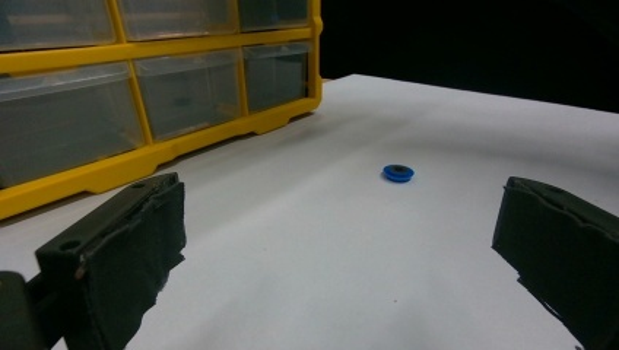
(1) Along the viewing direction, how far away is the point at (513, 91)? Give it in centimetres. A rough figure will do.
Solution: 58 centimetres
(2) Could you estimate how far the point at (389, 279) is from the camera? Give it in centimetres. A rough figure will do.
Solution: 20 centimetres
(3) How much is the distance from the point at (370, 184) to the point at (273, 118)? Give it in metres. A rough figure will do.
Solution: 0.18 metres
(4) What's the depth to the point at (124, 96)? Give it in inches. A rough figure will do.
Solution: 11 inches
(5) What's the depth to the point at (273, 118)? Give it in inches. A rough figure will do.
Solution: 16 inches
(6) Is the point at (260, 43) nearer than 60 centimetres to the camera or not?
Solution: yes
